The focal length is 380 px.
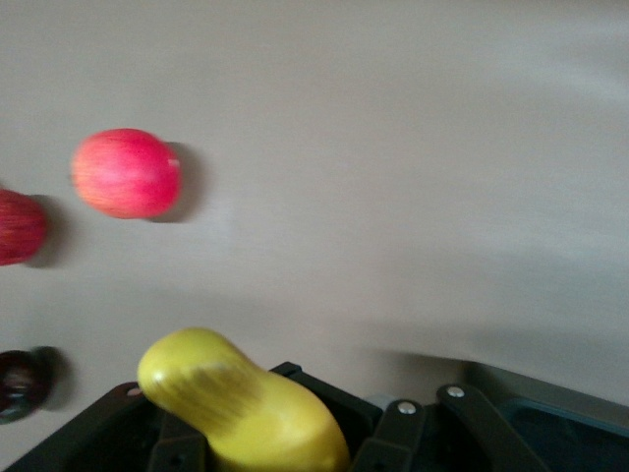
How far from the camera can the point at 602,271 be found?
302 mm

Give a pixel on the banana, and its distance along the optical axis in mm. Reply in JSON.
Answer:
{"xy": [242, 406], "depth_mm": 92}

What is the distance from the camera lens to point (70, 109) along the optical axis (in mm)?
359

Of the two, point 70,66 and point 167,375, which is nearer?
point 167,375

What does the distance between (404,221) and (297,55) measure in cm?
17.3

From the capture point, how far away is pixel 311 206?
331 millimetres

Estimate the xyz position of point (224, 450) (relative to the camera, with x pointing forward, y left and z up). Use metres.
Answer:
(0.088, 0.022, -0.049)

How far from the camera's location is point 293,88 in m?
0.334

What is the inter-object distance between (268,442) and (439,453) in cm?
4.2

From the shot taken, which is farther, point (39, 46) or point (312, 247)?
point (39, 46)

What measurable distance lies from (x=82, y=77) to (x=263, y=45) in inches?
7.00

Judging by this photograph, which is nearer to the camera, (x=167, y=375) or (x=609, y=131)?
(x=167, y=375)

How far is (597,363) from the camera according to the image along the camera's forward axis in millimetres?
302

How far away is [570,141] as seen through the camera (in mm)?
306

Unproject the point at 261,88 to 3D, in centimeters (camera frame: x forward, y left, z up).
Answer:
(33.7, 4.9, 13.5)

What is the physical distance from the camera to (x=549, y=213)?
30.8cm

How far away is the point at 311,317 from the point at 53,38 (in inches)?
14.14

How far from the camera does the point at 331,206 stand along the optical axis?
12.94 inches
